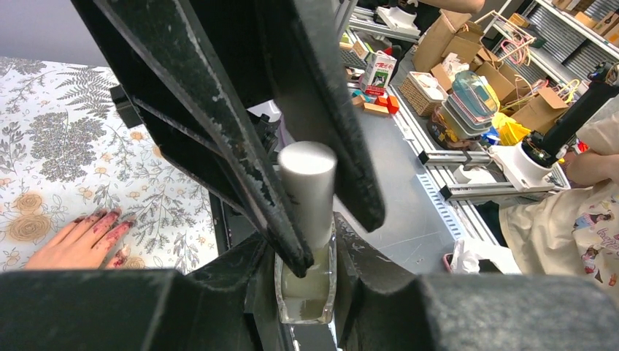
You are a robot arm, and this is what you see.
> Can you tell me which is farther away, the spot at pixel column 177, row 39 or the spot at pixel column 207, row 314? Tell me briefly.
The spot at pixel column 177, row 39, by depth.
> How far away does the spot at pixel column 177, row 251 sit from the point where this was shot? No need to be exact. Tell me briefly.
It's 46 centimeters away.
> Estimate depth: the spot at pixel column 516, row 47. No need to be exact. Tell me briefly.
Somewhere near 346 centimeters.
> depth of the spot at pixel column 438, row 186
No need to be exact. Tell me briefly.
The camera is 77 centimeters from the spot at pixel column 438, row 186.
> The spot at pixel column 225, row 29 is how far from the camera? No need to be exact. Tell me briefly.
Depth: 11 centimeters.
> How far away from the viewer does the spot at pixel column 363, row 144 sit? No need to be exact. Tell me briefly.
I'd estimate 8 centimeters.
